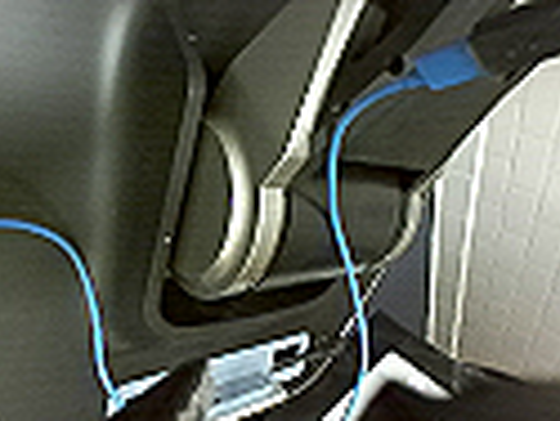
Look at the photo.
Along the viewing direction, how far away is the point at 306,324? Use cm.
I'd say 43.0 centimetres.
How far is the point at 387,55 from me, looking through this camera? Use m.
The depth is 0.186 metres.
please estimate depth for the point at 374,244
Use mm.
Around 295 millimetres.
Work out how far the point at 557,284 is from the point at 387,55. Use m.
It's about 1.169 metres.
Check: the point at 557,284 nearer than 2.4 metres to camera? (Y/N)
Y.
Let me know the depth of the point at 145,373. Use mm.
304 millimetres.
